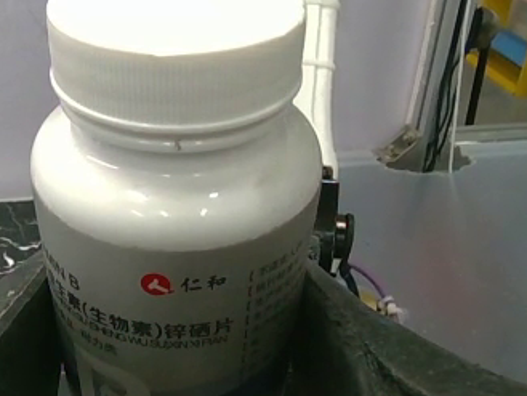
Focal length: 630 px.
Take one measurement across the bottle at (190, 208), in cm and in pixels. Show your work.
Real size ≈ 4.5 cm
Edges: (38, 226), (315, 195)
Apparent size = sqrt((315 - 38)^2 + (226 - 195)^2) = 279 px
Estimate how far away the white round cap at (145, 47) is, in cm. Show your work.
Real size ≈ 3.5 cm
Edges: (50, 47), (301, 47)
Apparent size = 301 - 50 = 251 px
Distance from the camera = focal length * real size / apparent size = 630 * 3.5 / 251 = 8.8 cm
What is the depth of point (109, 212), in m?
0.09
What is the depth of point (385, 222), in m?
0.67
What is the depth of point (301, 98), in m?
0.46
